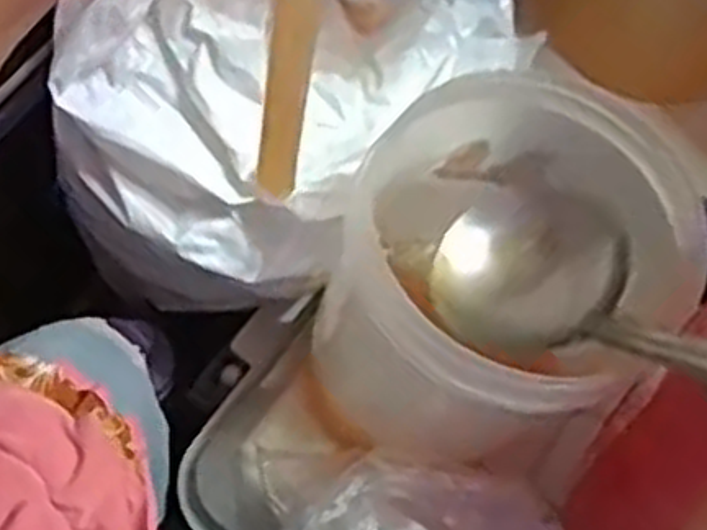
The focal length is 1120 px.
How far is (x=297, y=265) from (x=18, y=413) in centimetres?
19.6

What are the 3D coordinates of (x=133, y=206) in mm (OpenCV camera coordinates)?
(-124, -33, 622)

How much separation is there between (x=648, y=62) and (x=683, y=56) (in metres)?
0.023

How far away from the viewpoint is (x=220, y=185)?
0.618 m

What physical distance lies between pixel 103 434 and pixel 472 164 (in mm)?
258

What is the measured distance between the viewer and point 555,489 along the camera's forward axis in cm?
70.8

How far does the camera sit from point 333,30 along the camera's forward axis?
660mm

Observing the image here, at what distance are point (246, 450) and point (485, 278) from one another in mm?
192

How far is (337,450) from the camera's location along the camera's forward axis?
27.16 inches

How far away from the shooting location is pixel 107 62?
0.606 m

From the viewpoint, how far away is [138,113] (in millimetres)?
613

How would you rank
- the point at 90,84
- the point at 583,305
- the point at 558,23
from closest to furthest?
the point at 583,305 → the point at 90,84 → the point at 558,23

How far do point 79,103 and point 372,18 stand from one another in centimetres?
17.8

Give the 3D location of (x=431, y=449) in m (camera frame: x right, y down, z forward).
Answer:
(0.042, 0.103, 0.647)

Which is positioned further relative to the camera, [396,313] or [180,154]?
[180,154]

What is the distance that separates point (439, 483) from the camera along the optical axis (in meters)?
0.624

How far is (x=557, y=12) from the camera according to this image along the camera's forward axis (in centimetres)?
78.5

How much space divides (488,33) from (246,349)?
27.2 centimetres

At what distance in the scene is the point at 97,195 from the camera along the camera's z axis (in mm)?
652

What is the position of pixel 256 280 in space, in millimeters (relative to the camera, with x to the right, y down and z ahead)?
(-56, 9, 647)

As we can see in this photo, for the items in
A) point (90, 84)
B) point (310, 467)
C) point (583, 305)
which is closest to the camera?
point (583, 305)

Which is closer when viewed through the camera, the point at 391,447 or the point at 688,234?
the point at 688,234
